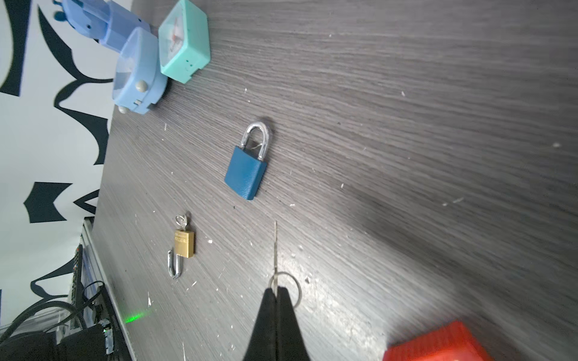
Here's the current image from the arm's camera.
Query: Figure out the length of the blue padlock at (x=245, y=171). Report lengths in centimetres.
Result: 6.2 cm.
